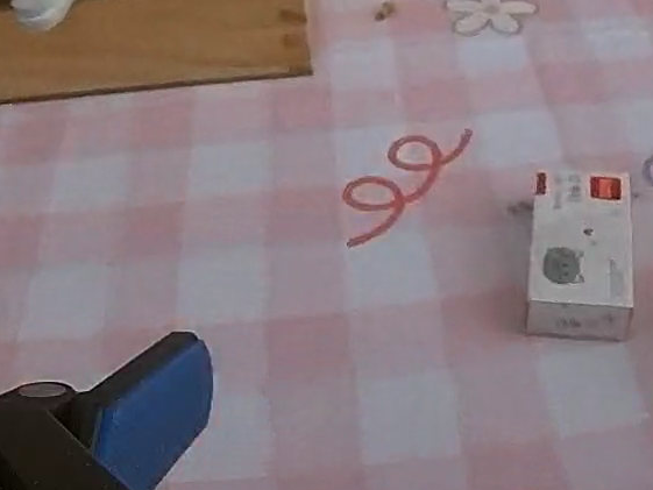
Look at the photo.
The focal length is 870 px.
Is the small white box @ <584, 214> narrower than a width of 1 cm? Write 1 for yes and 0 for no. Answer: 0
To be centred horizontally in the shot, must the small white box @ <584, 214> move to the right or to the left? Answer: left
